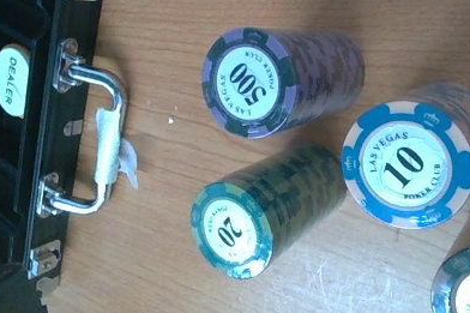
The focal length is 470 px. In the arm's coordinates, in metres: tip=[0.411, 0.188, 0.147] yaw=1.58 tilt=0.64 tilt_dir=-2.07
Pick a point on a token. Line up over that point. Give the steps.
Token: pixel (415, 149)
Spot straight below the gripper: (372, 202)
Gap right in the picture ≈ 0.012 m
Gap up in the picture ≈ 0.019 m
Picture right, in the arm's axes = (cos(yaw), sin(yaw)) = (cos(1.58), sin(1.58)) = (-0.009, 1.000)
Picture up, in the arm's axes = (-sin(yaw), cos(yaw)) = (-1.000, -0.009)
Move = gap right · picture right + gap up · picture up = 0.012 · (-0.009, 1.000) + 0.019 · (-1.000, -0.009) = (-0.019, 0.012) m
Target = tip + move = (0.411, 0.188) + (-0.019, 0.012) = (0.392, 0.200) m
Length of the move = √((-0.019)² + 0.012²) = 0.022 m
Already lined up (within 0.02 m)? 0.022 ≥ 0.02, so no
